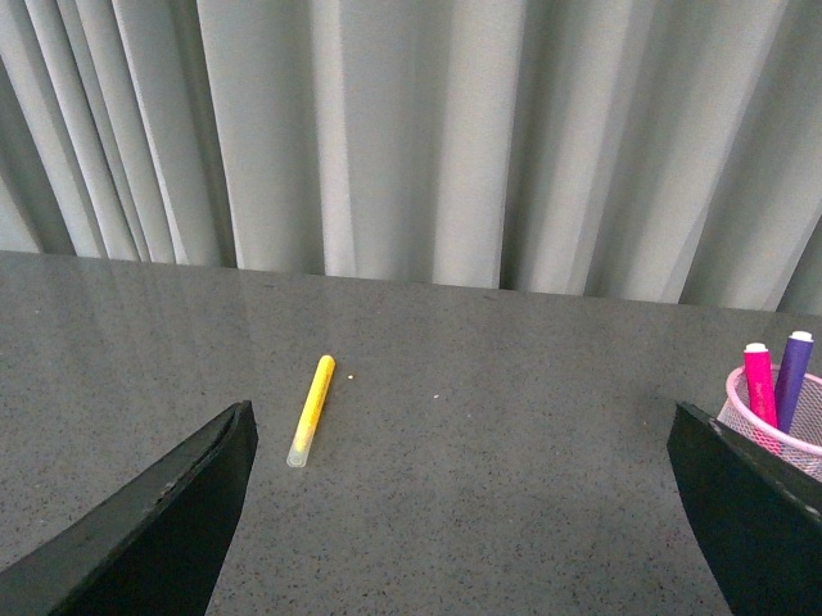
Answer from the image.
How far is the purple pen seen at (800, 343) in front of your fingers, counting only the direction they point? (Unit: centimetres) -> Something like 23.3cm.
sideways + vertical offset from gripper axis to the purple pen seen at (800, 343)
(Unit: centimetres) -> It's 27.6cm to the right and 13.3cm down.
